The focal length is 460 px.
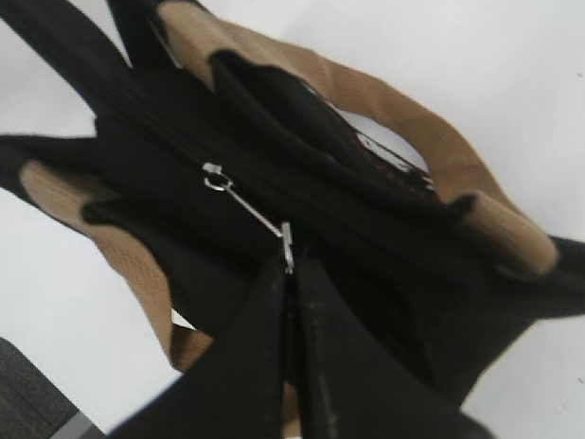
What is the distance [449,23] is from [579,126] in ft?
0.35

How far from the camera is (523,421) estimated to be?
0.28 meters

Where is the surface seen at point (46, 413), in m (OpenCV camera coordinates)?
(-0.629, 0.497, 1.227)

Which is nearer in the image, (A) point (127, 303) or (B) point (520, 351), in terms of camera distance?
(B) point (520, 351)

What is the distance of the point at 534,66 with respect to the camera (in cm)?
29.9

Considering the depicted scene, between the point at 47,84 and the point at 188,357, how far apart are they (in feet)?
0.81

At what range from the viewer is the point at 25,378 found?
1243 mm

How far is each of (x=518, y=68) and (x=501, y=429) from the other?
0.23 meters

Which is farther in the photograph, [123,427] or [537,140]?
[537,140]

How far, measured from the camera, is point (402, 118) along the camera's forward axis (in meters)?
0.28

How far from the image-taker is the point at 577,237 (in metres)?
0.29

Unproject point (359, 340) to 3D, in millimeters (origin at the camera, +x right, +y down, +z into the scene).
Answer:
(12, 21, 82)

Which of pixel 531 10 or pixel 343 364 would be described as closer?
pixel 343 364

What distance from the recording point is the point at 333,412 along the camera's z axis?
61mm

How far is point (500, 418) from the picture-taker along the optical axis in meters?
0.29

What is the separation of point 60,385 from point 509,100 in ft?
1.19

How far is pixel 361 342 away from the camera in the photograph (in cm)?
8.2

